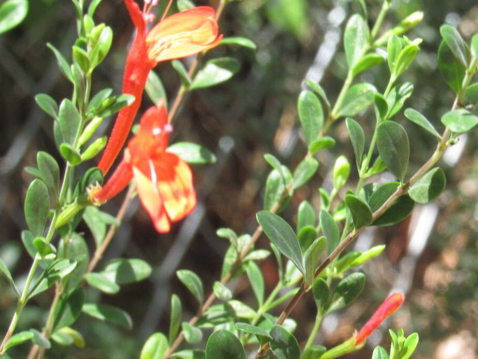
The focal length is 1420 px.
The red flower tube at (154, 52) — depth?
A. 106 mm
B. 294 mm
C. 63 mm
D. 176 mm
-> B
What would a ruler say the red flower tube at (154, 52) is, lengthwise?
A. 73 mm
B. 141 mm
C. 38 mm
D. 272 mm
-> C
